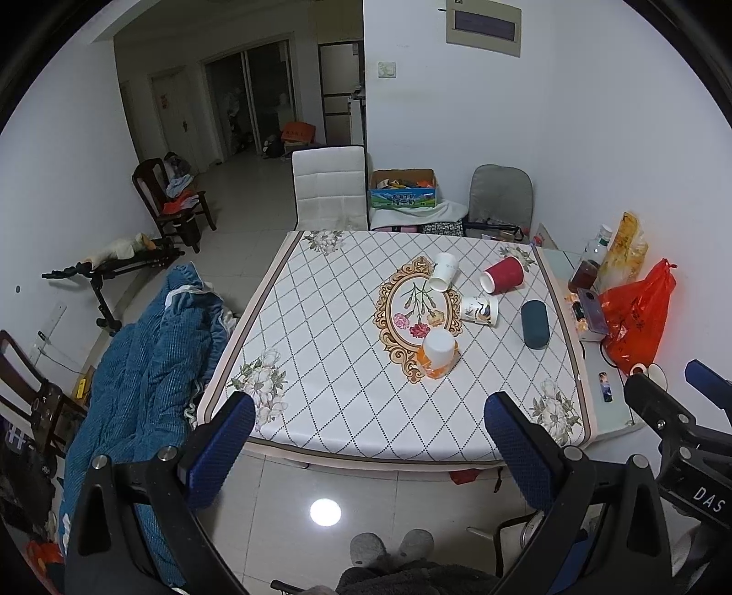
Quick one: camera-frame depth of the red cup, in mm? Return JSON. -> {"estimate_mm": 618}
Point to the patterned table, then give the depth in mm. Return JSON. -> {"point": [320, 348], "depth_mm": 566}
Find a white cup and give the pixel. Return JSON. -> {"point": [444, 271]}
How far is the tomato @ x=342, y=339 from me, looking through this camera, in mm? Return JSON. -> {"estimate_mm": null}
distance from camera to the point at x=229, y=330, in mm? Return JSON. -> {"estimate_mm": 1009}
